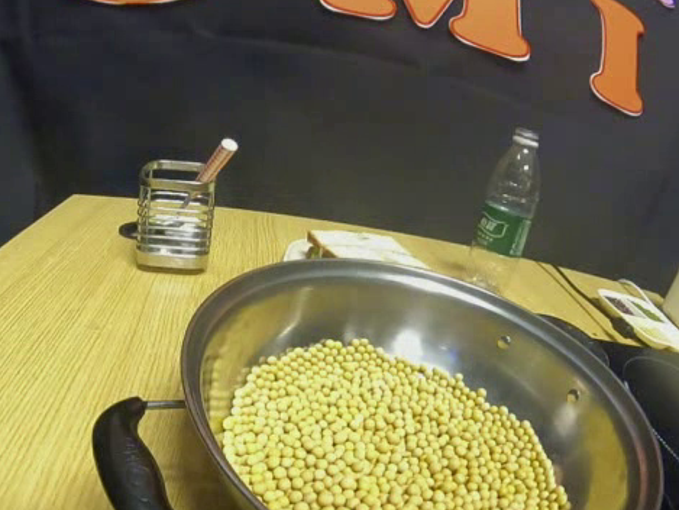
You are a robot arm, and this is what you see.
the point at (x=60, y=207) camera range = 52.4 centimetres
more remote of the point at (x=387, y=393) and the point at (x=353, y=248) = the point at (x=353, y=248)
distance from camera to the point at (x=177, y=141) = 70.3 centimetres
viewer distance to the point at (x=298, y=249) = 53.0 centimetres
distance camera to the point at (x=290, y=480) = 20.6 centimetres
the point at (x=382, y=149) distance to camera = 73.4 centimetres
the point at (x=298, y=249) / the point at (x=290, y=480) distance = 35.1 centimetres
